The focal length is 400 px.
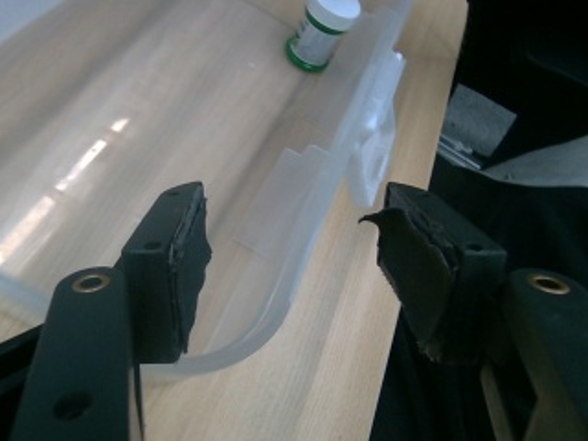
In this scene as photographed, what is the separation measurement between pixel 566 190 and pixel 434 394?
0.726ft

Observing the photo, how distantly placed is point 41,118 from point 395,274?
230 mm

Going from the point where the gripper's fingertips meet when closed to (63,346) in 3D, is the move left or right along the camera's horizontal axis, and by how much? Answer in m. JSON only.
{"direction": "left", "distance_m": 0.035}

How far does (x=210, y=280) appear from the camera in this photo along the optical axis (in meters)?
0.225

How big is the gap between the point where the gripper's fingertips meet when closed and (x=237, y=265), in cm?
12.8

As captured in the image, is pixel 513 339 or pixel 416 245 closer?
pixel 513 339

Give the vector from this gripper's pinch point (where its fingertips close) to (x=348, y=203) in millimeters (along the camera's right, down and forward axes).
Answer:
(37, -20, 174)

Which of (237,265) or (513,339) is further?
(237,265)

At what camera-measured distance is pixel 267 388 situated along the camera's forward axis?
0.692 ft

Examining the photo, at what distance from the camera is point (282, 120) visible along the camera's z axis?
0.982ft

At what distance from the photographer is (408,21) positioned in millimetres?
431

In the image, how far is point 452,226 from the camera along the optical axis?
0.288ft

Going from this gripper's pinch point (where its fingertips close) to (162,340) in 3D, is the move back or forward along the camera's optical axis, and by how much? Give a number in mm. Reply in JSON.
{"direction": "back", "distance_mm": 34}

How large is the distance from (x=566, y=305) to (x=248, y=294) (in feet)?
0.585

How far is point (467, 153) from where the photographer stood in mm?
1472

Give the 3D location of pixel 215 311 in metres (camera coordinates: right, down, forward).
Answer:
(-0.044, 0.050, 0.219)

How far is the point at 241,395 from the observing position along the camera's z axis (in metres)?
0.205

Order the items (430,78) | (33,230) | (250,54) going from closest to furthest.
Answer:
(33,230) < (250,54) < (430,78)

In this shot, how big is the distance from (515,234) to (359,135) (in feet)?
0.790

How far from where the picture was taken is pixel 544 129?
46.6 cm

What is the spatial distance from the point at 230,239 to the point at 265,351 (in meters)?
0.068

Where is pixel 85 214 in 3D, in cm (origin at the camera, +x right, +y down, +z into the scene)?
(-11.6, -0.4, 21.4)

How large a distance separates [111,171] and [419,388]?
26.9 cm

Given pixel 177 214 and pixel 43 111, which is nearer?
pixel 177 214

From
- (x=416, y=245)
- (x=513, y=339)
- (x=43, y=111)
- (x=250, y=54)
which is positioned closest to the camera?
(x=513, y=339)

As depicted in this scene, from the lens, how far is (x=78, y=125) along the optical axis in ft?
0.772

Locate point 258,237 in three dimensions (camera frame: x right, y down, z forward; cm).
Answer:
(-2.3, 1.1, 24.8)
